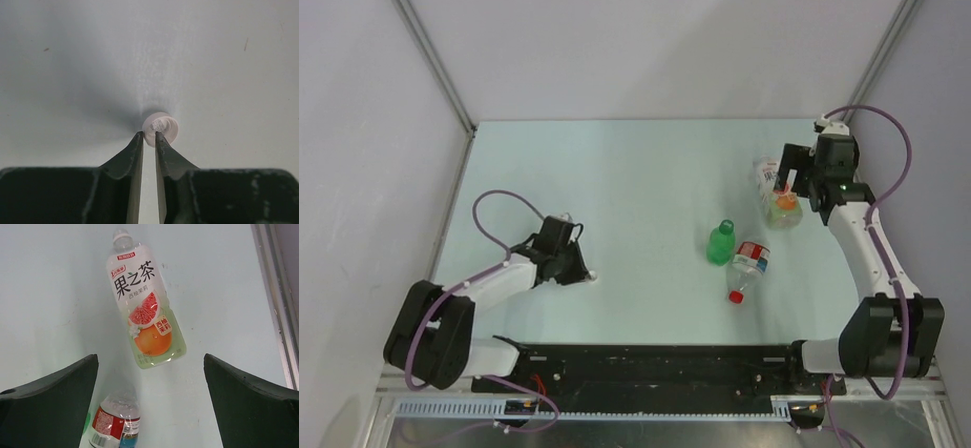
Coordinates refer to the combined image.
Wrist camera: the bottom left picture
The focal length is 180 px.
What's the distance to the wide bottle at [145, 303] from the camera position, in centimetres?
25.5 cm
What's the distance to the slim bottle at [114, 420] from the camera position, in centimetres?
28.0 cm
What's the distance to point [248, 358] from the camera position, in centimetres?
32.4 cm
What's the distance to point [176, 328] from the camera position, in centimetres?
25.8 cm
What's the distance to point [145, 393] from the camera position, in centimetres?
33.0 cm
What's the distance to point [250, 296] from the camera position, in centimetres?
33.0 cm
